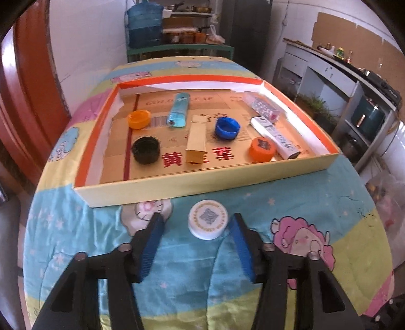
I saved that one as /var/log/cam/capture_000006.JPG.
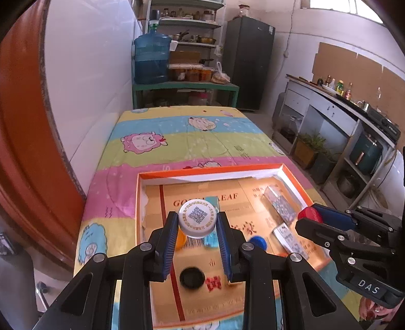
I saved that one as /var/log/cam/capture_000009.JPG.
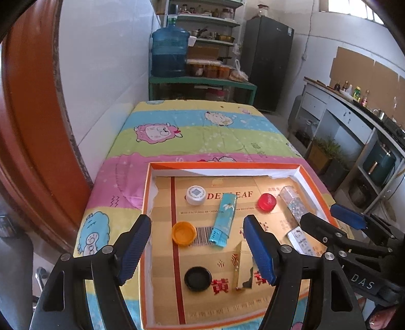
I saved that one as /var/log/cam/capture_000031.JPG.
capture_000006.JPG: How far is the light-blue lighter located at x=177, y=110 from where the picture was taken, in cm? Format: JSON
{"estimate_cm": 20}

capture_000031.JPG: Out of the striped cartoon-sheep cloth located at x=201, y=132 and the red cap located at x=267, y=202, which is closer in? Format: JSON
{"estimate": "red cap"}

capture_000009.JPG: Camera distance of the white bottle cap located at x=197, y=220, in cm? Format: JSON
{"estimate_cm": 11}

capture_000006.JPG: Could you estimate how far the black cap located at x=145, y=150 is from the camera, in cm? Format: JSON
{"estimate_cm": 15}

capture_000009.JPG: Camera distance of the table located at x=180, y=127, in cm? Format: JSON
{"estimate_cm": 47}

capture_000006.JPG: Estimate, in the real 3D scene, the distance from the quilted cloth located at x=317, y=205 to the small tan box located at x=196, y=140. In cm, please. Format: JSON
{"estimate_cm": 15}

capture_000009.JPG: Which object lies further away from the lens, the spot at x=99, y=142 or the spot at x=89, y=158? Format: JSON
{"estimate": "spot at x=99, y=142"}

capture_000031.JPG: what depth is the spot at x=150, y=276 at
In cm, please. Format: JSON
{"estimate_cm": 14}

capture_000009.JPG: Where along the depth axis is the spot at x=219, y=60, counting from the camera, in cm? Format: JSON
{"estimate_cm": 193}

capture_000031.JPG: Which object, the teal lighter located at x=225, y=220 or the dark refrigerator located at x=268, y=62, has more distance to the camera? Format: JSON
{"estimate": "dark refrigerator"}

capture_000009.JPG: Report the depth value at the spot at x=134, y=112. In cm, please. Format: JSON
{"estimate_cm": 56}

